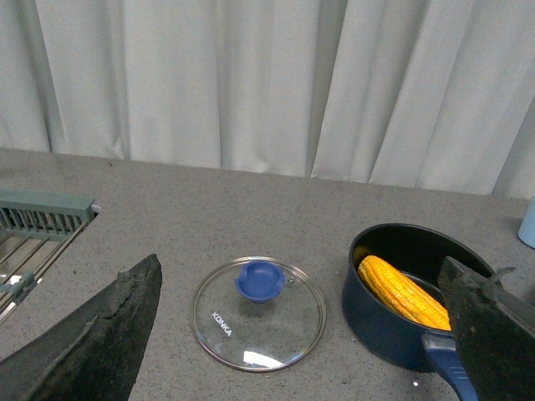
Determine whether the lid knob is narrower than 2 centimetres.
Answer: no
